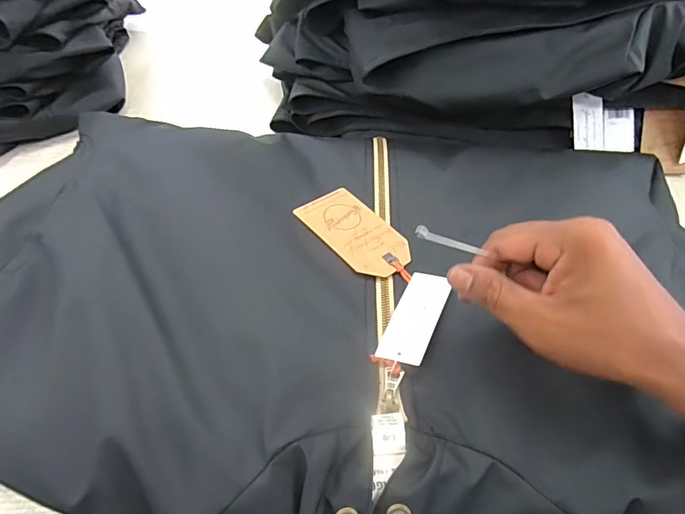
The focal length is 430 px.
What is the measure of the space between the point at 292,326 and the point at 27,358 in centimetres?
14.5

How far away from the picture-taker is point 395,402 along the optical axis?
265mm

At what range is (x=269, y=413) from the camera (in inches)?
9.86

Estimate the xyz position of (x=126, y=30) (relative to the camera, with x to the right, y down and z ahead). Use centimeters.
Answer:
(-31.7, -33.3, 66.6)

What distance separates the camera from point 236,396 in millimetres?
254

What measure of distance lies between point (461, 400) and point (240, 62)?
0.577m

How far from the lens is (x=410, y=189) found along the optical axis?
0.398 m

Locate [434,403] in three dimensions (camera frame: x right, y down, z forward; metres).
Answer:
(0.058, 0.093, 0.269)

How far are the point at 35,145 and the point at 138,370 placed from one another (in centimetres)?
35.6

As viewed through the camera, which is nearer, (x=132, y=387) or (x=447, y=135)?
(x=132, y=387)

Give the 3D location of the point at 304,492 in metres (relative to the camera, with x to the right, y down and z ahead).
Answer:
(-0.020, 0.130, 0.233)

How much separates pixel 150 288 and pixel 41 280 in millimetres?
58

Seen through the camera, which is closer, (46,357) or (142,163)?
(46,357)

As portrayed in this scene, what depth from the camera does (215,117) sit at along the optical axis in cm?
56.8

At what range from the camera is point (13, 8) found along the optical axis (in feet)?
1.418

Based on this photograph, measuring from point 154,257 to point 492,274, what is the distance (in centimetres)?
22.1

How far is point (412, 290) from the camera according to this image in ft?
1.067

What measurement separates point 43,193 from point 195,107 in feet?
0.962

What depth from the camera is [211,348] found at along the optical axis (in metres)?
0.267

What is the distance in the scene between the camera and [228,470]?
0.766 ft

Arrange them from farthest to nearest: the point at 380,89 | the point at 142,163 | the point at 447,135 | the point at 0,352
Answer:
the point at 447,135, the point at 380,89, the point at 142,163, the point at 0,352

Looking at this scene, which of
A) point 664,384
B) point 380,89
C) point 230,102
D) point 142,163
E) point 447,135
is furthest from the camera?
point 230,102

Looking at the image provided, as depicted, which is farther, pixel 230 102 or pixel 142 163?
pixel 230 102
